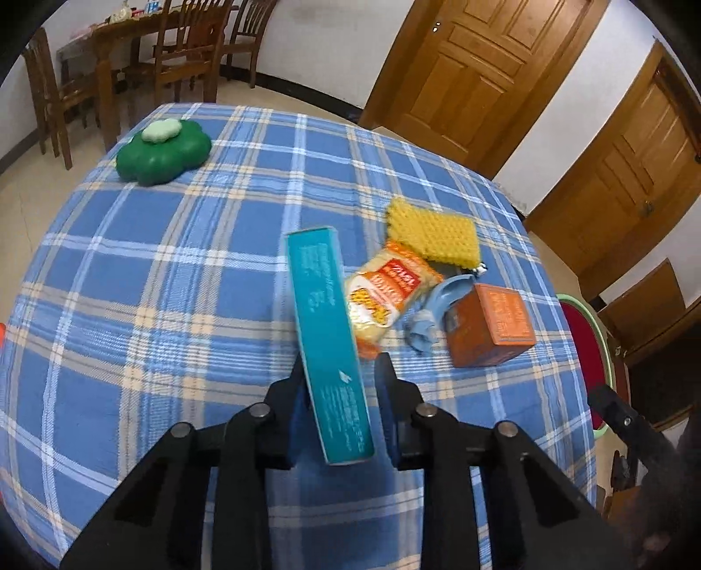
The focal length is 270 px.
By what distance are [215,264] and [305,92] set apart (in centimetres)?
205.8

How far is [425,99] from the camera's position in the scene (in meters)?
1.482

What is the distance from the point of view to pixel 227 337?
13.8 cm

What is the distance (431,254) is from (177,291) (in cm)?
18.1

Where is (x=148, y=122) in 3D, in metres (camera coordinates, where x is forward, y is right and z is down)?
(0.220, -0.251, -0.211)

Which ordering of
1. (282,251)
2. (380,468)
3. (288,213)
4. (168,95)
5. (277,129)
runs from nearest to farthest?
(380,468) → (282,251) → (288,213) → (277,129) → (168,95)

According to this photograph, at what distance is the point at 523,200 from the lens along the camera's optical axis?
1.456 meters

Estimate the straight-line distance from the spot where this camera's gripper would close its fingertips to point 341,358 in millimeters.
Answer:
38

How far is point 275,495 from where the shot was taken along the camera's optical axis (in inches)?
4.01

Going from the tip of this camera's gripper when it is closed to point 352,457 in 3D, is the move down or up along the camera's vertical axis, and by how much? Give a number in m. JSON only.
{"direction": "down", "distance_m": 0.025}

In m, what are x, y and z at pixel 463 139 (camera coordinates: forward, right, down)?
(1.567, 0.824, -1.067)

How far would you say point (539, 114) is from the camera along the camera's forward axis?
40.15 inches

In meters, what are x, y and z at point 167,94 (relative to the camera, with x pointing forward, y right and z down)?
(1.185, -1.258, -1.370)

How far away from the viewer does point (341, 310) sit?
99 millimetres

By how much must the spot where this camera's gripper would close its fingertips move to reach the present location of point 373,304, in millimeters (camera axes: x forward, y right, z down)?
(25, 15, -27)

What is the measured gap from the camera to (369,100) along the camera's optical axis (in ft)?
4.844

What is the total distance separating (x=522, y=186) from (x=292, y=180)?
1768mm

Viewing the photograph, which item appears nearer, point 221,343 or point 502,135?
point 221,343

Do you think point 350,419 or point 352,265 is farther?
point 352,265

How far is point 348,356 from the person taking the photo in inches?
3.73

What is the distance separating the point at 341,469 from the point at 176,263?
158 mm

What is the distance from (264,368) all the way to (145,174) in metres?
0.186

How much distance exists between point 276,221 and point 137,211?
117 mm

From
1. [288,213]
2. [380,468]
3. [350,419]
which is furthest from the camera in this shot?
[288,213]

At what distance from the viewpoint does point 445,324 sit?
189mm

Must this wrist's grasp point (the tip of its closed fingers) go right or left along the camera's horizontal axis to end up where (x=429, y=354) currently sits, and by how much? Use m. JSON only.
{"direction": "right", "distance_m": 0.055}
